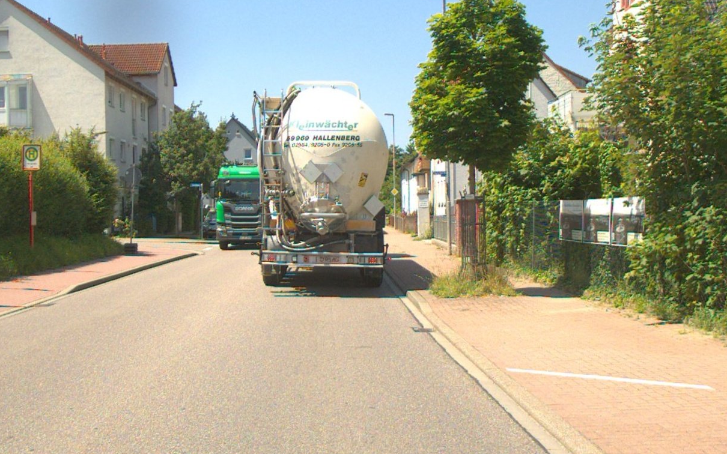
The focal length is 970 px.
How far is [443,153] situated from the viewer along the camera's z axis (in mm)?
17049

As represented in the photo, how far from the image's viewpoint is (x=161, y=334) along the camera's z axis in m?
12.3

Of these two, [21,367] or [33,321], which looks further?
[33,321]

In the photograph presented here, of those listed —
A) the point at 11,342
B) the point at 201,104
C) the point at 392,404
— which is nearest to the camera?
the point at 392,404

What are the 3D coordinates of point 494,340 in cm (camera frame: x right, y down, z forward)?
(158, 131, 1194)

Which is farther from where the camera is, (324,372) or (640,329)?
(640,329)

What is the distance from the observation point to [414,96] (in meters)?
17.2

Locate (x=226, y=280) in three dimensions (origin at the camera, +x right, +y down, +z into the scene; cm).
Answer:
(-309, 116, 2185)

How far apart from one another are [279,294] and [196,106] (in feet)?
116

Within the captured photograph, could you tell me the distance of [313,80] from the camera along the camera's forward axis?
59.8 feet

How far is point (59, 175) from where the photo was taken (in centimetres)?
2777

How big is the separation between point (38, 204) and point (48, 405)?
1950cm

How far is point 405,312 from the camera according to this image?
50.9ft

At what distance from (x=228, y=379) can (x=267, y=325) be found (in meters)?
4.34

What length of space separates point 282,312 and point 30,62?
39.2 m

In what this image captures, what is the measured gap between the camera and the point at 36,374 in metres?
9.41

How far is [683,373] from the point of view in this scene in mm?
9044

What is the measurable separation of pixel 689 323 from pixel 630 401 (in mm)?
4782

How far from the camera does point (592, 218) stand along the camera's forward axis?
54.6 ft

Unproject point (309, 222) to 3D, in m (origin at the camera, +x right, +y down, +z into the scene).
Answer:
(-1.02, -0.09, 18.06)

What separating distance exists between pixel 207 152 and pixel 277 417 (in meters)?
52.7

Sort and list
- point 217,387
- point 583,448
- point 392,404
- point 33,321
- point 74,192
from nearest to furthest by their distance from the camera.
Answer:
1. point 583,448
2. point 392,404
3. point 217,387
4. point 33,321
5. point 74,192

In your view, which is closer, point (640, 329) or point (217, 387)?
point (217, 387)
